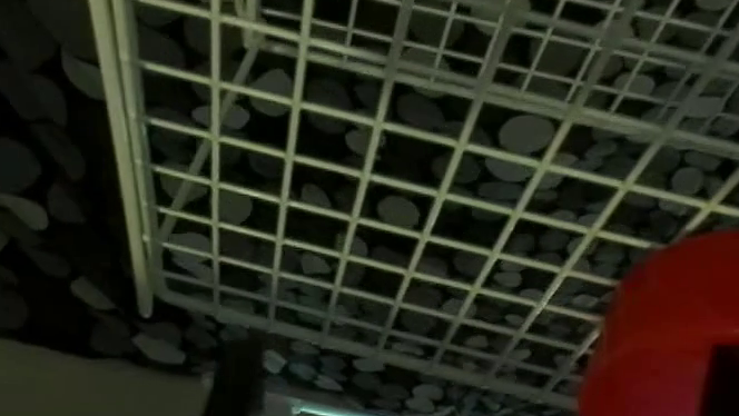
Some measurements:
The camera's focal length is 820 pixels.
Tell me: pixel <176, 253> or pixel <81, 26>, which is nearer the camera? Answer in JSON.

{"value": "pixel <176, 253>"}

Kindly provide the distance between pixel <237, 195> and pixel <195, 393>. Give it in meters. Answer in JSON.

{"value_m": 0.938}

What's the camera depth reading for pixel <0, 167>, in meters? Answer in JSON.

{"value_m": 0.854}

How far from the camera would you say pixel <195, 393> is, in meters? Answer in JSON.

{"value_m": 1.186}

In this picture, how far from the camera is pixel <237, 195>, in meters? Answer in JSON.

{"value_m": 0.315}

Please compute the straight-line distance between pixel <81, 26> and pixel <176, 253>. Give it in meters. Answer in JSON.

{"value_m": 0.439}

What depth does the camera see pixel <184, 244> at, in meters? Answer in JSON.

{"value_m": 0.348}

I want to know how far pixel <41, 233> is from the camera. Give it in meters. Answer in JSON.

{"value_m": 0.934}

